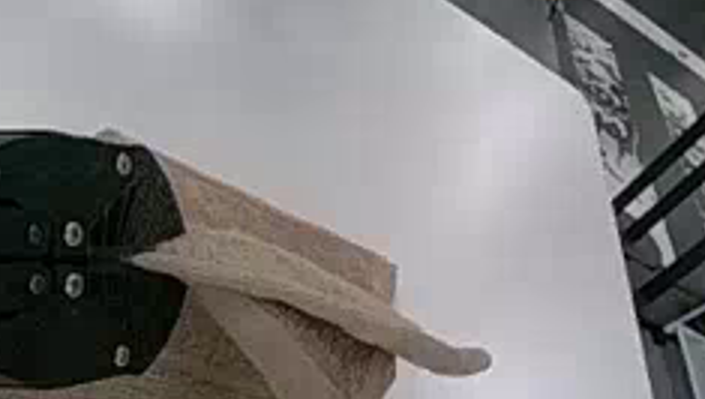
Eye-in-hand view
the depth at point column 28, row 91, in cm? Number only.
36.3
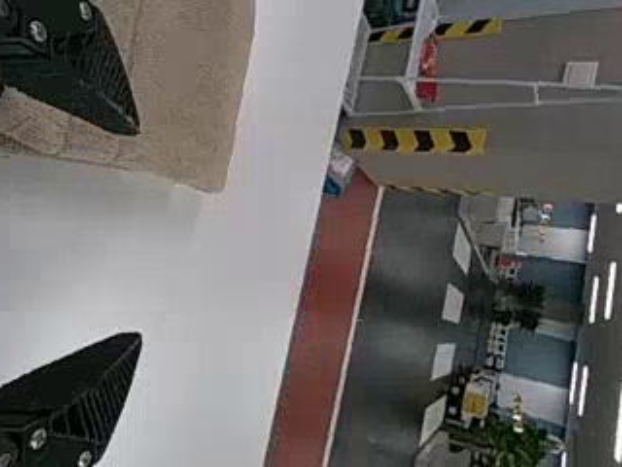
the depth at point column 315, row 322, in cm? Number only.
255.1
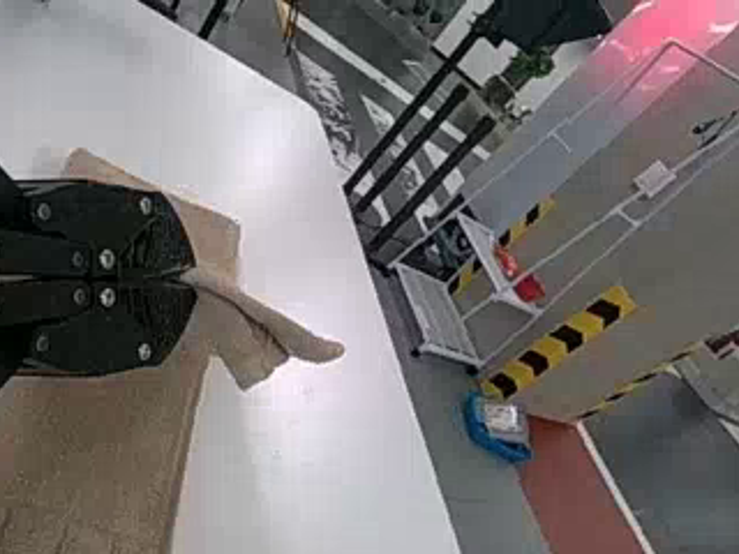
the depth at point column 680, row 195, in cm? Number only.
201.4
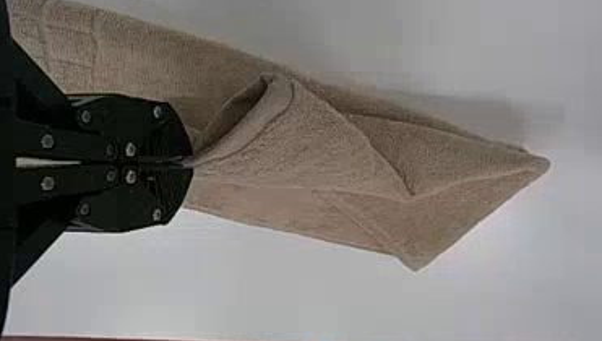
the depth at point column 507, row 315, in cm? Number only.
49.5
